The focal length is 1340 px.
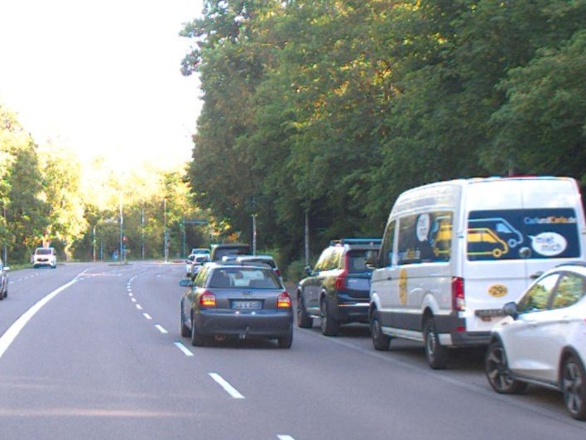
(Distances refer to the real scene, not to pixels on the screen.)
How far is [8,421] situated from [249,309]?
32.7 feet

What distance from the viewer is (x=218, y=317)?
70.7 ft

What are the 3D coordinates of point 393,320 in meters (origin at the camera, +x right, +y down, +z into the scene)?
(1.60, 1.55, 22.07)

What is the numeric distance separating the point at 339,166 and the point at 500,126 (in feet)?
55.3

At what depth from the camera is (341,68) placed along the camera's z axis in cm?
4728

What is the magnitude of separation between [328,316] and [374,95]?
26015mm

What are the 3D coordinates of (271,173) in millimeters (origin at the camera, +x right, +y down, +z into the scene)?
(-969, -1900, 57839)

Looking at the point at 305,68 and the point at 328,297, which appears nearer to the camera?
the point at 328,297

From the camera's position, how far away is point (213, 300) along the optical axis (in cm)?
2155

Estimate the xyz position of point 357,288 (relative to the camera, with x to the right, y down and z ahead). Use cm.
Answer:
(121, 126, 2607)

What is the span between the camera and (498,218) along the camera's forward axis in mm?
18573

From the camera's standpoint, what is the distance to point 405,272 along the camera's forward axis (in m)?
21.1

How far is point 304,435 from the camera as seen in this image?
1144cm

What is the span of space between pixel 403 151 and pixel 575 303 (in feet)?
83.5

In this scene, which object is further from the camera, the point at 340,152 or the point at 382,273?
the point at 340,152

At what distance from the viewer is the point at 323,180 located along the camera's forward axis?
44.5 meters

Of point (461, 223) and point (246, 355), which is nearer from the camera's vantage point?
point (461, 223)

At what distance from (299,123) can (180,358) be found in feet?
104

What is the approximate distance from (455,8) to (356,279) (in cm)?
555

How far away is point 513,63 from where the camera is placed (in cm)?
2646

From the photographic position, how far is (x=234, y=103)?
67.2 metres

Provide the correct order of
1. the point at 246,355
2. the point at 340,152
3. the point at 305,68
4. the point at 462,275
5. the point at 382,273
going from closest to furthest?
the point at 462,275
the point at 246,355
the point at 382,273
the point at 340,152
the point at 305,68

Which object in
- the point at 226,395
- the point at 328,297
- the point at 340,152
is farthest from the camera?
the point at 340,152
